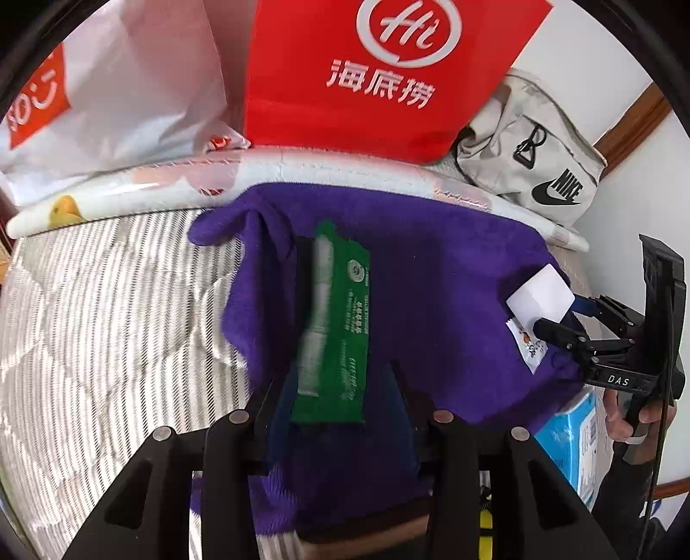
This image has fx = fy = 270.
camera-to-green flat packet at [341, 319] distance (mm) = 167
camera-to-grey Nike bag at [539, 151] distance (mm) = 223
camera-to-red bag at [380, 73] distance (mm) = 158
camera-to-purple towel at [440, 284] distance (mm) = 215
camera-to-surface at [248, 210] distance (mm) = 148
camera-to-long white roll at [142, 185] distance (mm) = 138
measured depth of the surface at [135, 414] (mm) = 119
